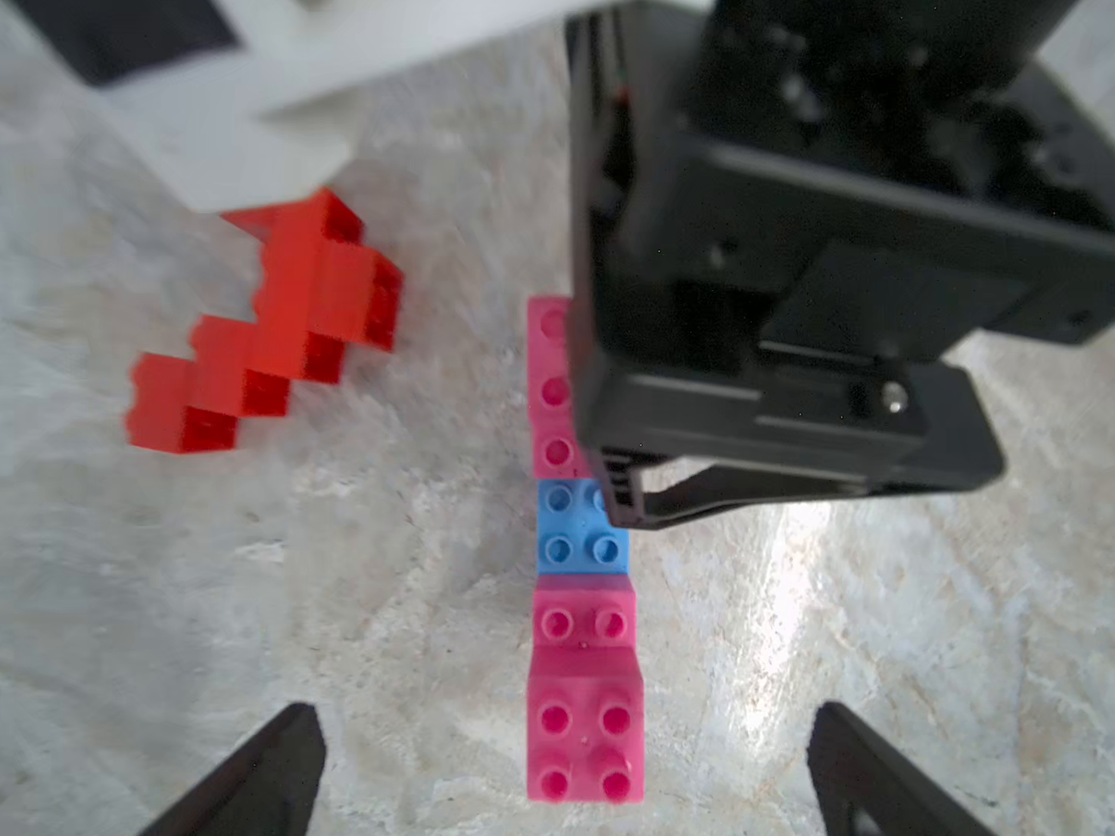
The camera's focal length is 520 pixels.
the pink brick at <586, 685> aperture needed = 3.0 centimetres
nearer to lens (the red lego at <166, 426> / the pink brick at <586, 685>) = the pink brick
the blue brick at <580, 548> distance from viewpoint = 17.2 centimetres
